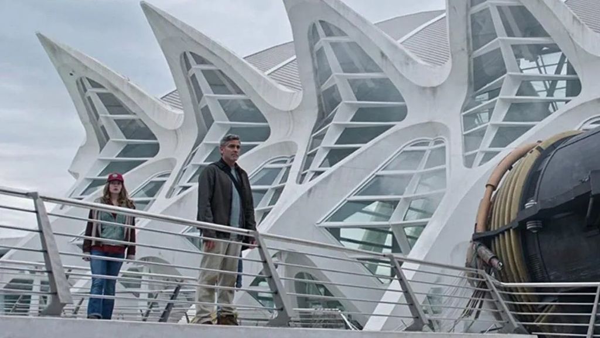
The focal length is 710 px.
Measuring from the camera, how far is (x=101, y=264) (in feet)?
17.8

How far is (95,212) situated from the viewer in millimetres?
5480

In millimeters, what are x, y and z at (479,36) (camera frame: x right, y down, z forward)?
(4417, -3249, 17438)

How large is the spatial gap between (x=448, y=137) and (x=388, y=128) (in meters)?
2.78

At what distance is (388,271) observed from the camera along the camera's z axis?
16219 millimetres

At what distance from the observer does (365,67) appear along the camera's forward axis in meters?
20.8

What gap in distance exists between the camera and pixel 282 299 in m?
5.11

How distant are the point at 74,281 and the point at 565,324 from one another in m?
16.0

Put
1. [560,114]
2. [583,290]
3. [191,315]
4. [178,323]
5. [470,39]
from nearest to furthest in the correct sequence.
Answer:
[178,323]
[583,290]
[191,315]
[560,114]
[470,39]

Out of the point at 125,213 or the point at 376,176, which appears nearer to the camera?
the point at 125,213

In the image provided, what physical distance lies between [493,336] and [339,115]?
1506 centimetres

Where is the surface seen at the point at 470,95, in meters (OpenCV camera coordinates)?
(4.31, -1.86, 17.94)

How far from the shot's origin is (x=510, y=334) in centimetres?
658

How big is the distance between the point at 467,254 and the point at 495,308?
89cm

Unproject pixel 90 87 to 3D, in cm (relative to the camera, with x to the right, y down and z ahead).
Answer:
(-863, -337, 2920)

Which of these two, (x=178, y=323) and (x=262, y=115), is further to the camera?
(x=262, y=115)

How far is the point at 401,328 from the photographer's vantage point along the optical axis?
1205 centimetres

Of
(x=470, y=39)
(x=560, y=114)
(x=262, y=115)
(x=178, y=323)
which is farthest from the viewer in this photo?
(x=262, y=115)

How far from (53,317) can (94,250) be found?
1.74 metres

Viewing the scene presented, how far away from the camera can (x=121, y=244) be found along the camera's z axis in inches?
196

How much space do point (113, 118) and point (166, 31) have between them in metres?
6.80

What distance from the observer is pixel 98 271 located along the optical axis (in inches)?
212

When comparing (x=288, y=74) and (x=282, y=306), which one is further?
(x=288, y=74)
